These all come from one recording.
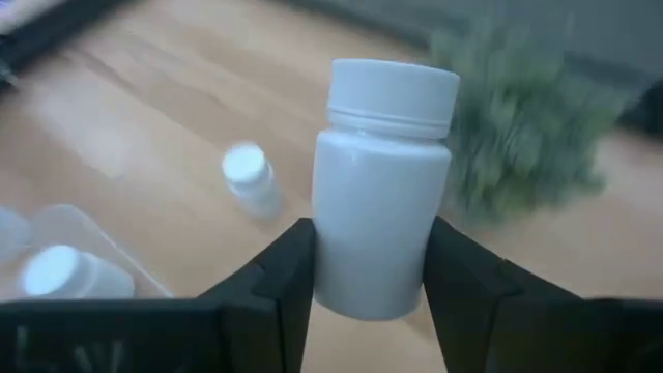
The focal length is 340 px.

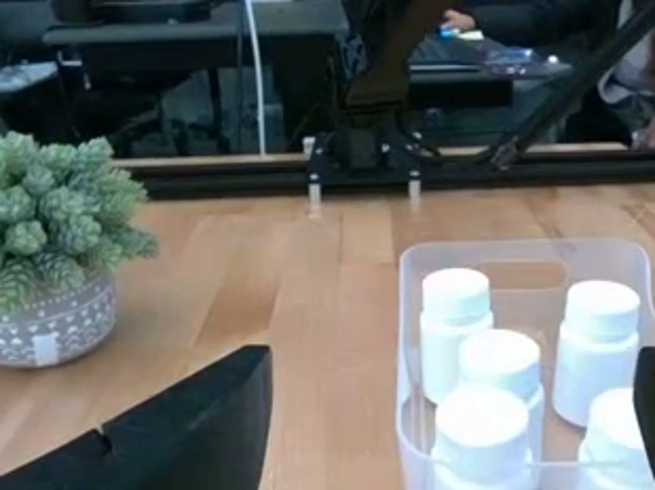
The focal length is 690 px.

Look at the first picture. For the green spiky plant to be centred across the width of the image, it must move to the left.
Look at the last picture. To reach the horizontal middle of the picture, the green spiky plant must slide right.
